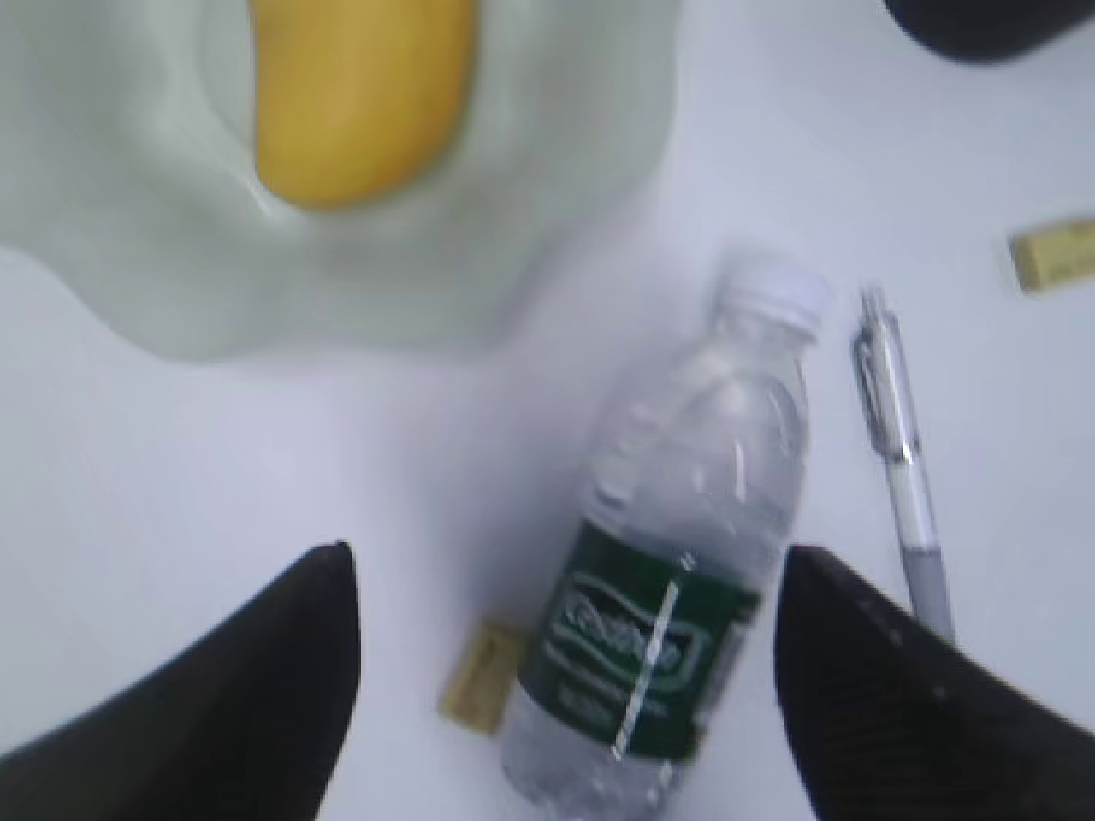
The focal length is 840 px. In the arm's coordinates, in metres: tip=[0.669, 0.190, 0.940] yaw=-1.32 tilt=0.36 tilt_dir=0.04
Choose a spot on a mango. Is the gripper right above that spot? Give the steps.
Mango: pixel (363, 94)
Spot straight below the gripper: (519, 462)
Error right in the image ≈ -0.046 m
Error up in the image ≈ 0.107 m
Image right, in the arm's axes = (cos(yaw), sin(yaw)) = (cos(-1.32), sin(-1.32)) = (0.248, -0.969)
Image up, in the arm's axes = (-sin(yaw), cos(yaw)) = (0.969, 0.248)
Move = error right × image right + error up × image up = -0.046 × (0.248, -0.969) + 0.107 × (0.969, 0.248) = (0.092, 0.071) m
New position = tip + move = (0.669, 0.190) + (0.092, 0.071) = (0.761, 0.261) m
Length of the move = √(0.092² + 0.071²) = 0.116 m
Lined up (within 0.02 m)? 0.116 ≥ 0.02, so no
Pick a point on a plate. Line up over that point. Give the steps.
Plate: pixel (103, 224)
Spot straight below the gripper: (519, 462)
Error right in the image ≈ -0.120 m
Error up in the image ≈ 0.072 m
Image right, in the arm's axes = (cos(yaw), sin(yaw)) = (cos(-1.32), sin(-1.32)) = (0.248, -0.969)
Image up, in the arm's axes = (-sin(yaw), cos(yaw)) = (0.969, 0.248)
Move = error right × image right + error up × image up = -0.120 × (0.248, -0.969) + 0.072 × (0.969, 0.248) = (0.040, 0.134) m
New position = tip + move = (0.669, 0.190) + (0.040, 0.134) = (0.709, 0.324) m
Length of the move = √(0.040² + 0.134²) = 0.140 m
Lined up to begin with (within 0.02 m)? 0.140 ≥ 0.02, so no
